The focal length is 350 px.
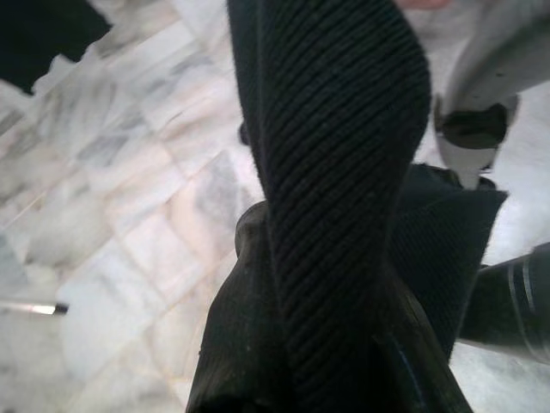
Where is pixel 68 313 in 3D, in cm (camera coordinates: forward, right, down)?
(98.9, -59.7, 30.0)

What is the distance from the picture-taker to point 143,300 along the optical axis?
94.5 cm

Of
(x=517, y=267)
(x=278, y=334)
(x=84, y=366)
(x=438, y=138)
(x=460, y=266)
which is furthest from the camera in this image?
(x=84, y=366)

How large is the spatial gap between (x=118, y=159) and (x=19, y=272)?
1.527ft

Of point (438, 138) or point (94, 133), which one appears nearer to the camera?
point (438, 138)

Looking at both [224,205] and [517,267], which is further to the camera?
[224,205]

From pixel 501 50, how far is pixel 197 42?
97.1cm

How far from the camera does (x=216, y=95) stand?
1022 millimetres

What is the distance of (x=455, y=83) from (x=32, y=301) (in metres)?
1.208

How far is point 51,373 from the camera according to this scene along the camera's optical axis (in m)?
0.958

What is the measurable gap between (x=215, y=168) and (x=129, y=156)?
0.962ft

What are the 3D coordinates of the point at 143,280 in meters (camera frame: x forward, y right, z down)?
(0.958, -0.368, 0.196)

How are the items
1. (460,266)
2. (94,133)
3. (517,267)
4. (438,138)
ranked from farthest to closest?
(94,133) → (438,138) → (517,267) → (460,266)

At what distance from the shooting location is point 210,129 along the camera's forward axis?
100.5cm

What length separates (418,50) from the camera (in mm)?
61

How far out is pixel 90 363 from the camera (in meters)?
0.939

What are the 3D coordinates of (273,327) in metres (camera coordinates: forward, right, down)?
(0.062, 0.000, 0.021)

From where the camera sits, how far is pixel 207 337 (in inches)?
2.60

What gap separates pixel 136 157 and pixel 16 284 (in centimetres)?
53.9

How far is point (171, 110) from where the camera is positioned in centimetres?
105.2

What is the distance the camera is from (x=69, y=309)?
0.992 m

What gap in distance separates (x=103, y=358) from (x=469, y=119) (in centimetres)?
101.1

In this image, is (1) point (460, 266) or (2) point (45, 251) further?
(2) point (45, 251)
